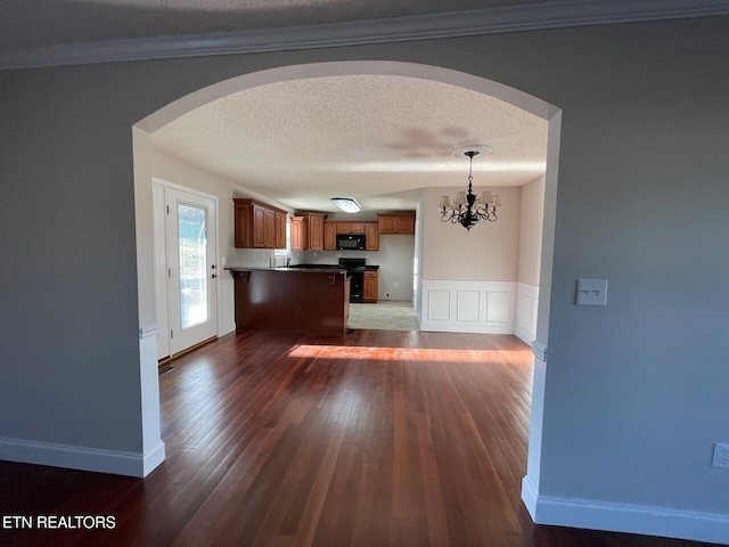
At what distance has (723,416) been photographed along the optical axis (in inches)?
55.2

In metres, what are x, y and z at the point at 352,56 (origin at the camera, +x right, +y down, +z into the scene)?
(-0.06, -1.02, 1.48)

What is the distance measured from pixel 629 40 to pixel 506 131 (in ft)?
4.76

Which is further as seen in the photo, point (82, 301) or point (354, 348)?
point (354, 348)

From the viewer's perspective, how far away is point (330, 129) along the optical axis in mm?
2748

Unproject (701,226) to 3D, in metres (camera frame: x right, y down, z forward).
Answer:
(1.45, -0.20, 1.36)

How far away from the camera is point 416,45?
1.43 metres

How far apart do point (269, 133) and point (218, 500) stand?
274 cm

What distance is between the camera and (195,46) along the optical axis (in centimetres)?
156

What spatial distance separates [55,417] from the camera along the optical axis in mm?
1840

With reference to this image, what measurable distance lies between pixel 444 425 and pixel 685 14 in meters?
2.54

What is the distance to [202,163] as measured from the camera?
12.8 feet

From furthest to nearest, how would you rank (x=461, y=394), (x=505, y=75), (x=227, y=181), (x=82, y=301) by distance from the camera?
(x=227, y=181), (x=461, y=394), (x=82, y=301), (x=505, y=75)

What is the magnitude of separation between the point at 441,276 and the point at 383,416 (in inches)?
125

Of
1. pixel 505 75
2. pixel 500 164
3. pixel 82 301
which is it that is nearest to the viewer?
pixel 505 75

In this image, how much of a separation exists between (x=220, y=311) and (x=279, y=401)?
8.63 ft

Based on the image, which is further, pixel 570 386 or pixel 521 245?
pixel 521 245

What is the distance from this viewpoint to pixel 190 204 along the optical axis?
160 inches

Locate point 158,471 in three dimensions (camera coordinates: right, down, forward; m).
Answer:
(-1.19, 1.14, 1.82)

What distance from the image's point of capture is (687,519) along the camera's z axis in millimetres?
1446

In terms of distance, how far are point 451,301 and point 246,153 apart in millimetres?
3713

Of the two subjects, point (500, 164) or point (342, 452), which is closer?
point (342, 452)

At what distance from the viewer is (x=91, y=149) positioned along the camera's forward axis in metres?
1.69
